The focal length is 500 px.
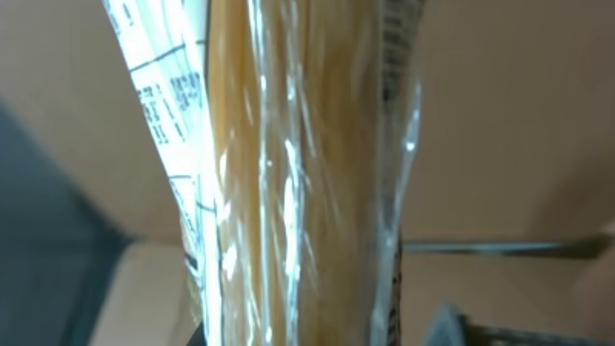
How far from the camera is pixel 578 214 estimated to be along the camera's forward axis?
68.6 cm

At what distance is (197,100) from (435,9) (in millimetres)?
366

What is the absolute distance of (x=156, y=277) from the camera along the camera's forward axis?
0.843 metres

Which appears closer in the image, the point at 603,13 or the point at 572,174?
the point at 603,13

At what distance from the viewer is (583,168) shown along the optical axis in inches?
23.05

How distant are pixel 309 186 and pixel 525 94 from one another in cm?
46.9

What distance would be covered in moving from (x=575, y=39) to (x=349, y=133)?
42.9cm

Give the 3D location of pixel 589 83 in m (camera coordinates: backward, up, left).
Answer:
(-0.461, 0.083, -0.261)

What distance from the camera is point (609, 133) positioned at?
525mm

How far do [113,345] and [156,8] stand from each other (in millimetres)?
858

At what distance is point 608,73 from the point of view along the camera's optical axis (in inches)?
17.68

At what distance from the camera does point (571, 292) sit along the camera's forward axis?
2.701 ft

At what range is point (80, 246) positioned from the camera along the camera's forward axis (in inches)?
79.55

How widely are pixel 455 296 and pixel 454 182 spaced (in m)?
0.279

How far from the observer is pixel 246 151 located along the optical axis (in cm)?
6.3

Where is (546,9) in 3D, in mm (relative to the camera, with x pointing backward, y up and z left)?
(-391, 129, -189)

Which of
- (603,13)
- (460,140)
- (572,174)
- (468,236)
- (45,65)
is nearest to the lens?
(603,13)

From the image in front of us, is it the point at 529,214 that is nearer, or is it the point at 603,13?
the point at 603,13

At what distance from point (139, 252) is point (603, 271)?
725 mm

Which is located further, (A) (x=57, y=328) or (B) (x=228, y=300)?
(A) (x=57, y=328)

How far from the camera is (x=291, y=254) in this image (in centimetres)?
6.2

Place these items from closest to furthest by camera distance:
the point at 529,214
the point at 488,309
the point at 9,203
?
the point at 529,214 → the point at 488,309 → the point at 9,203

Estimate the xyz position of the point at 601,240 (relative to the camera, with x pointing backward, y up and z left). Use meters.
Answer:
(-0.733, -0.098, -0.427)
